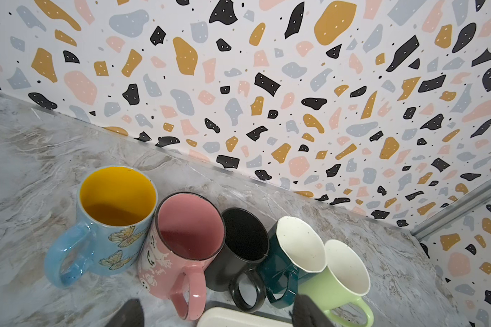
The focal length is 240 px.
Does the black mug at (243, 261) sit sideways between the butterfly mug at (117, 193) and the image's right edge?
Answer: yes
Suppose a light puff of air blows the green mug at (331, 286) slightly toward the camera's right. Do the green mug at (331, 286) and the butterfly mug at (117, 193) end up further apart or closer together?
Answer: further apart
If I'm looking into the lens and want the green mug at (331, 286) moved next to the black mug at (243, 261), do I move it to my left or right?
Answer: right
